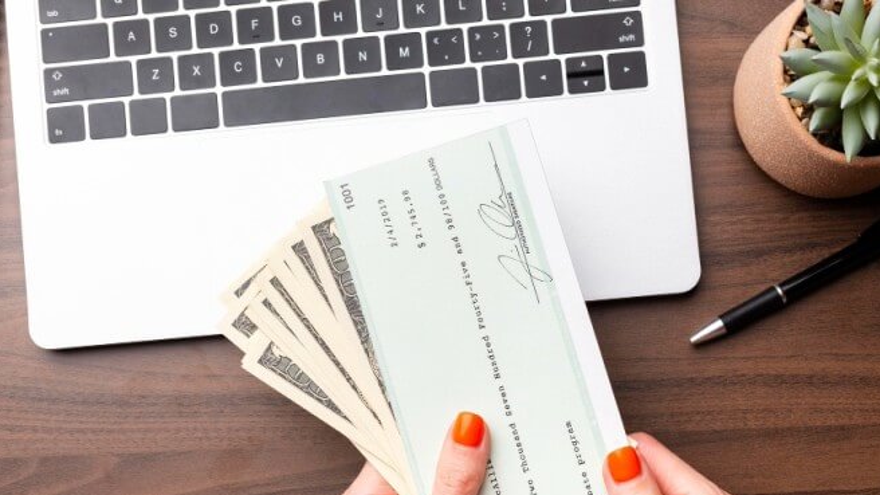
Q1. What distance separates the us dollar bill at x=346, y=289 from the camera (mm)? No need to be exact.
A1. 561 mm

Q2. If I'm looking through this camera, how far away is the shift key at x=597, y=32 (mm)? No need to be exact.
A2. 571 mm

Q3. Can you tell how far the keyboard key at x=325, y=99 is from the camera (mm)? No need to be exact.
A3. 574 mm

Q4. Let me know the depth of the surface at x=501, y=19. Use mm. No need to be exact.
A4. 573 mm

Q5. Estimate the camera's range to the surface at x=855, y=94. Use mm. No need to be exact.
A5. 504 mm

